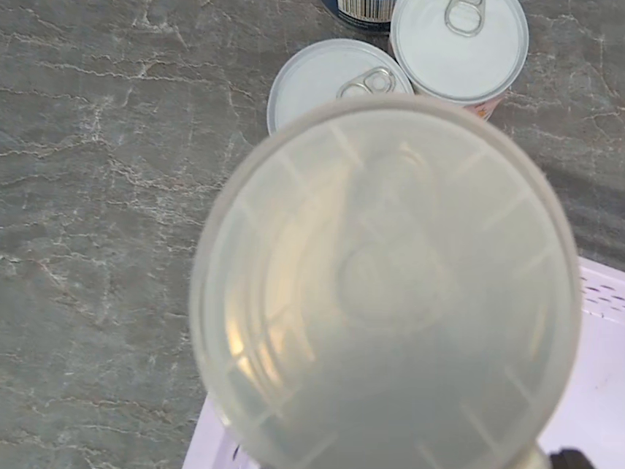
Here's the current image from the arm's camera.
is the point at 4,85 nearer to camera compared to the point at 445,119
Format: JSON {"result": false}
Compared with the point at 145,77, is the point at 556,437 closer to the camera? Format: JSON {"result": true}
what is distance of the point at 252,134 to the camera
Answer in centimetres. Format: JSON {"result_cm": 31.6}
what depth is the point at 4,429 at
Answer in centimetres. Format: JSON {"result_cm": 31.3}
What's the depth to the point at 182,275? Answer in centimetres. Format: JSON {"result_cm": 31.1}
Straight-line distance, the point at 445,119 to the point at 4,85? Answer in centimetres. Format: JSON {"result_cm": 32.7}
